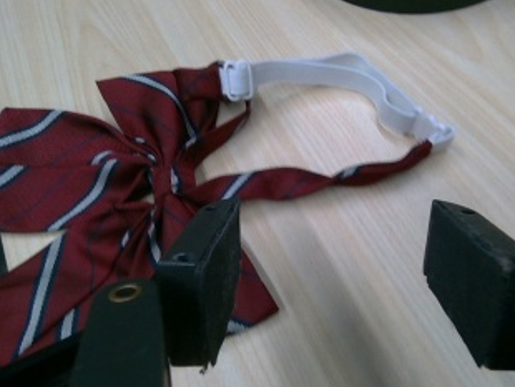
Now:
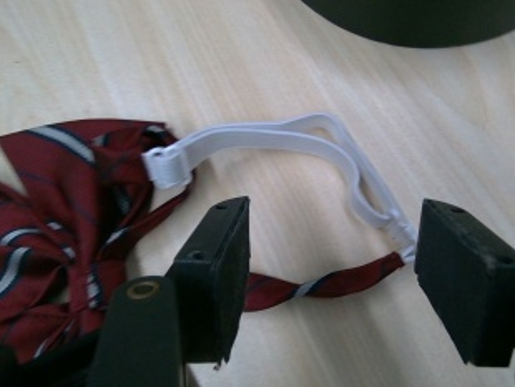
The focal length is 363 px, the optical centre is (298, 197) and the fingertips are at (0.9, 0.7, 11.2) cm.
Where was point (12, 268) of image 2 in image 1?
[102, 178]
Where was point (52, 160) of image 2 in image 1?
[137, 96]
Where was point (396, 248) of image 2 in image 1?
[424, 138]
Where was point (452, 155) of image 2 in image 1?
[458, 81]
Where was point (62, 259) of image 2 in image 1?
[147, 162]
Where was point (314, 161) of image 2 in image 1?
[346, 93]
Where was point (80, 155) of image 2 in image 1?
[161, 91]
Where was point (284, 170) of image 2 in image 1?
[323, 101]
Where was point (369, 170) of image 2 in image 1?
[393, 88]
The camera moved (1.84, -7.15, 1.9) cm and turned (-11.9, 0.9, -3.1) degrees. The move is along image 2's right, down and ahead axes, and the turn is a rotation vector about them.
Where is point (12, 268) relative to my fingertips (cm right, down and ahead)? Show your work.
Match in image 1: (102, 178)
Lens distortion: small
Corrected for the turn = (102, 178) rotated by (11.9, -0.9, 3.1) degrees = (91, 89)
Shift in y = 89 − 268 = -179 px
Pixels from centre = 89 − 197 = -108 px
Depth = (focal length × move down − pixels from centre × move ahead) ÷ shift = (363 × (-7.15) − (-108) × 1.9) ÷ (-179) = (-2595.45 − (-205.2)) ÷ (-179) = -2390.25 ÷ (-179) = 13.4 cm
Right of the camera ≈ -10.7 cm
Down from the camera ≈ 2.7 cm
From the fingertips = (right, down, depth) − fingertips = (-10.7, 2.7, 13.4) − (0.9, 0.7, 11.2) = (-11.6, 2.0, 2.2) cm
Is that point where the fingertips would close? no
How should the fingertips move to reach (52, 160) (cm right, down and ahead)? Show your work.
Match in image 1: (137, 96)
Lens distortion: small
Corrected for the turn = (137, 96) rotated by (11.9, -0.9, 3.1) degrees = (124, -3)
Shift in y = -3 − 160 = -163 px
Pixels from centre = -3 − 197 = -200 px
Depth = (focal length × move down − pixels from centre × move ahead) ÷ shift = (363 × (-7.15) − (-200) × 1.9) ÷ (-163) = (-2595.45 − (-380)) ÷ (-163) = -2215.45 ÷ (-163) = 13.6 cm
Right of the camera = (x − centre x) × depth ÷ focal length = (52 − 298) × 13.6 ÷ 363 = -9.2 cm
Down from the camera = (y − centre y) × depth ÷ focal length = (160 − 197) × 13.6 ÷ 363 = -1.4 cm
From the fingertips = (right, down, depth) − fingertips = (-9.2, -1.4, 13.6) − (0.9, 0.7, 11.2) = (-10.1, -2.1, 2.4) cm
Is that point where the fingertips would close? no
